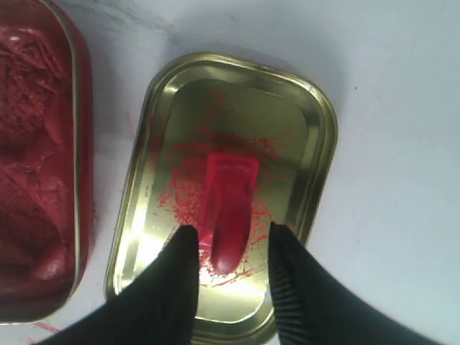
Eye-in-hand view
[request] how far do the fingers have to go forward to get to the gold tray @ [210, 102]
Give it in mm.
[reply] Around 56 millimeters.
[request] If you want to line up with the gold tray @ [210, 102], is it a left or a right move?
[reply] Left.
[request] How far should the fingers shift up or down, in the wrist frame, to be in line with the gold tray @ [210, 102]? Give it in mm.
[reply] 39 millimeters up.
